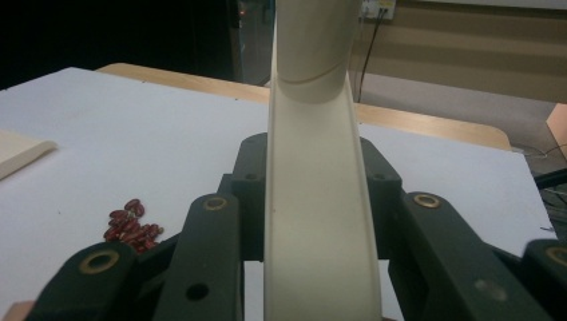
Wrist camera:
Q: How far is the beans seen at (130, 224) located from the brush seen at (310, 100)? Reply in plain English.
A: roughly 23.9 cm
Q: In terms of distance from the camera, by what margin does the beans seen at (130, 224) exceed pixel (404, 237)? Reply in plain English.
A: About 19.1 cm further away.
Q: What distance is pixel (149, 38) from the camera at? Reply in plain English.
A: Close to 115.8 cm.
